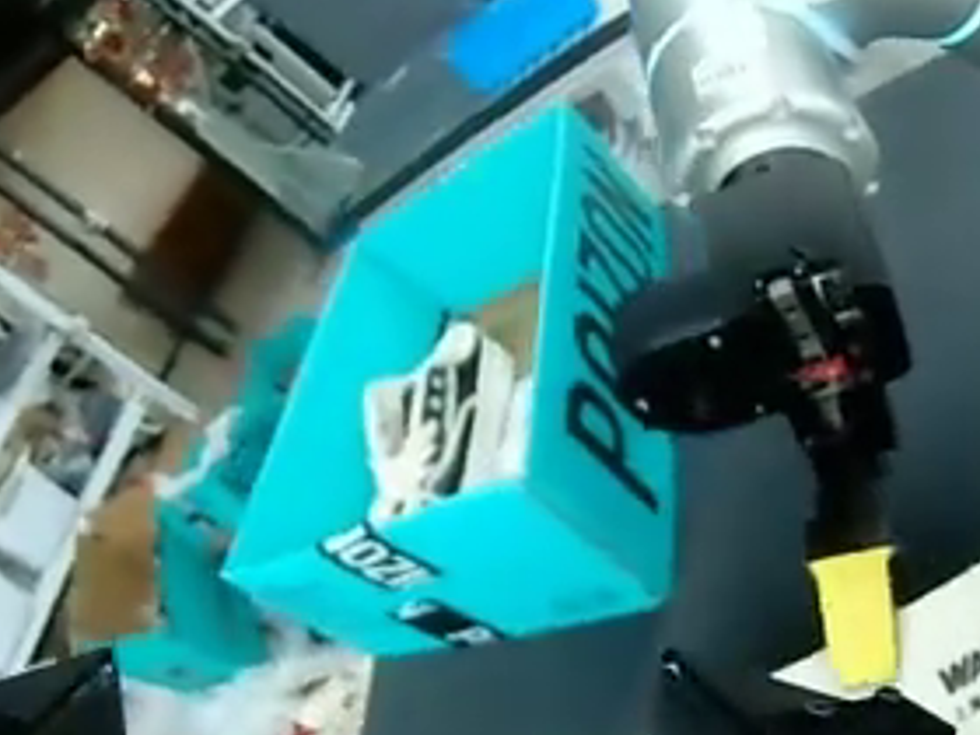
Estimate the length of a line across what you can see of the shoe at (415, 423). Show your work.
Physical span ≈ 11.4 cm
Edges: (369, 425), (502, 420)
Span in the image = √((502 − 369)² + (425 − 420)²) = 133 px
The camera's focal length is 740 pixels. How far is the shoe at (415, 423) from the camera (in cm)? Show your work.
Distance from the camera = focal length × physical span ÷ span in the image = 740 × 11.4 ÷ 133 = 63.4 cm
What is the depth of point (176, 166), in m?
3.775
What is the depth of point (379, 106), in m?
1.531
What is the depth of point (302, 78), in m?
3.700
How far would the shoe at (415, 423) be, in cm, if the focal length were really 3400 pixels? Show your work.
Distance from the camera = focal length × physical span ÷ span in the image = 3400 × 11.4 ÷ 133 = 291.4 cm
